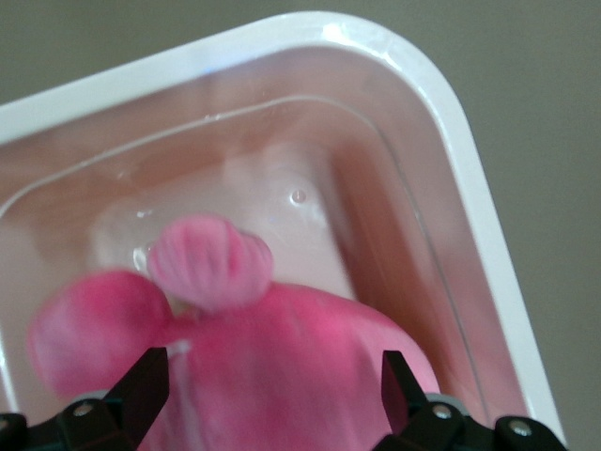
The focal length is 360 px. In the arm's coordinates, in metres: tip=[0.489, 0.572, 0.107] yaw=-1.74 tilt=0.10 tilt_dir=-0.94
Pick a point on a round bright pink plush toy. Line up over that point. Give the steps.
Round bright pink plush toy: at (274, 370)
Where the gripper would land: (278, 357)
Error right in the image ~ -0.001 m
Error up in the image ~ -0.005 m
Image right, in the arm's axes = (cos(yaw), sin(yaw)) = (cos(-1.74), sin(-1.74)) = (-0.168, -0.986)
Image up, in the arm's axes = (-sin(yaw), cos(yaw)) = (0.986, -0.168)
Move = error right * image right + error up * image up = -0.001 * (-0.168, -0.986) + (-0.005) * (0.986, -0.168) = (-0.005, 0.002) m
New position = tip + move = (0.489, 0.572) + (-0.005, 0.002) = (0.484, 0.574) m
Length of the move = sqrt((-0.005)**2 + 0.002**2) = 0.005 m
Lined up already (within 0.02 m)? 0.005 < 0.02, so yes
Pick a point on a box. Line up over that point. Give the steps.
Box: at (307, 127)
Where the gripper would land: (278, 357)
Error right in the image ~ 0.023 m
Error up in the image ~ 0.123 m
Image right, in the arm's axes = (cos(yaw), sin(yaw)) = (cos(-1.74), sin(-1.74)) = (-0.168, -0.986)
Image up, in the arm's axes = (-sin(yaw), cos(yaw)) = (0.986, -0.168)
Move = error right * image right + error up * image up = 0.023 * (-0.168, -0.986) + 0.123 * (0.986, -0.168) = (0.117, -0.043) m
New position = tip + move = (0.489, 0.572) + (0.117, -0.043) = (0.606, 0.529) m
Length of the move = sqrt(0.117**2 + (-0.043)**2) = 0.125 m
Lined up already (within 0.02 m)? 0.125 >= 0.02, so no
